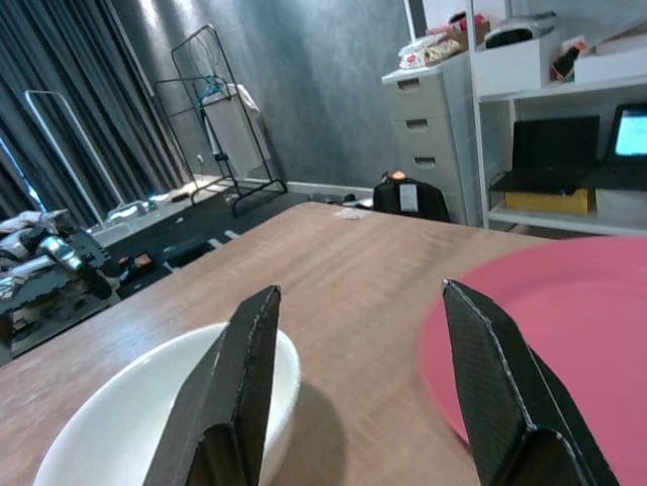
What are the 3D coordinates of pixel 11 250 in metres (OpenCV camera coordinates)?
(-1.286, 0.031, 1.668)

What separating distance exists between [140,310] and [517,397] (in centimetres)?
52.4

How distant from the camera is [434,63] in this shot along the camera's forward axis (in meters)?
1.33

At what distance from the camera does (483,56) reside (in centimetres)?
121.8

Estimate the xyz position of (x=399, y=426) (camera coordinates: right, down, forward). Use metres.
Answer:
(0.042, 0.106, 0.239)

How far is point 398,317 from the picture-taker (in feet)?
1.09

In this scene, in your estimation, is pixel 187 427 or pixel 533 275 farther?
pixel 533 275

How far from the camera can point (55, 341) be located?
1.694 ft

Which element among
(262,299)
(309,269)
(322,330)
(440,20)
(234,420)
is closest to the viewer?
(234,420)

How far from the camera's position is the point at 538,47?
3.647 ft

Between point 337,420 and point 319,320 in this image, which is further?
point 319,320

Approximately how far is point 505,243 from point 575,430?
339mm

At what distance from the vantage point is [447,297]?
0.351 feet

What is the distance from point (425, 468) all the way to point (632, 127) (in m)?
1.42

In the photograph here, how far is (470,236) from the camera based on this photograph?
16.16 inches

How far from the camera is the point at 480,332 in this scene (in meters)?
0.08

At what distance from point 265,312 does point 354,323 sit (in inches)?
10.25

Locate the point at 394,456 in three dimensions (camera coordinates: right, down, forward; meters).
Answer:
(0.036, 0.116, 0.223)

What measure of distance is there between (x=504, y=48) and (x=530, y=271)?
1095 millimetres

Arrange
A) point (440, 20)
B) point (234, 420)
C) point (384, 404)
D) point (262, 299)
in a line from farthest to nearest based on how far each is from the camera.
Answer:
point (440, 20) → point (384, 404) → point (262, 299) → point (234, 420)

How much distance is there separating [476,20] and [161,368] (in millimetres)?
1473

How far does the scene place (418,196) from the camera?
1.41m

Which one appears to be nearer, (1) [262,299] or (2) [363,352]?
(1) [262,299]
